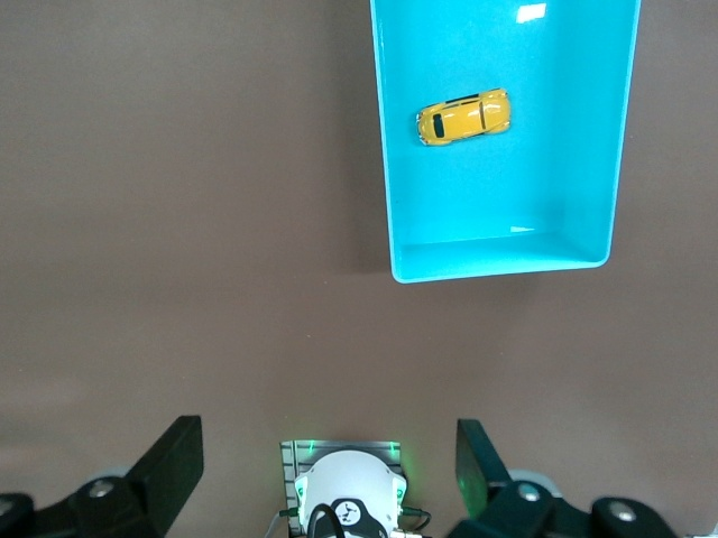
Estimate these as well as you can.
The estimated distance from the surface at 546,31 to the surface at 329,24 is 10 in.
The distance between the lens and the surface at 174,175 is 22 in.
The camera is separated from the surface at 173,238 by 23 in.
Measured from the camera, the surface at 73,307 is 25 in away.
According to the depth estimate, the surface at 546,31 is 19 in from the camera.
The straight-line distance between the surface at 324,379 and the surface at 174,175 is 14 in.
